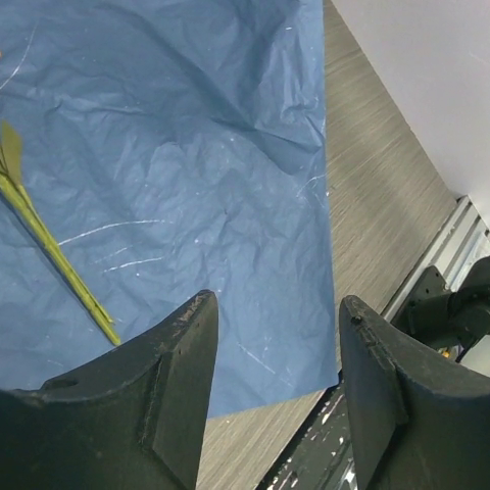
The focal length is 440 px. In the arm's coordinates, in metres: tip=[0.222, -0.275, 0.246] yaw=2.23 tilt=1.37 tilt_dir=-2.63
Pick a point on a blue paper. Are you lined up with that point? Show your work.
Blue paper: at (155, 94)
Going straight down, the gripper lands at: (90, 384)
Gap right in the picture ≈ 0.004 m
Gap up in the picture ≈ 0.259 m
Picture right, in the arm's axes = (cos(yaw), sin(yaw)) = (cos(2.23), sin(2.23)) = (-0.612, 0.790)
Picture up, in the arm's axes = (-sin(yaw), cos(yaw)) = (-0.790, -0.612)
Move = gap right × picture right + gap up × picture up = 0.004 × (-0.612, 0.790) + 0.259 × (-0.790, -0.612) = (-0.207, -0.155) m
Goal = tip + move = (0.222, -0.275) + (-0.207, -0.155) = (0.015, -0.430) m
Length of the move = √((-0.207)² + (-0.155)²) = 0.259 m
Lined up (within 0.02 m)? 0.259 ≥ 0.02, so no
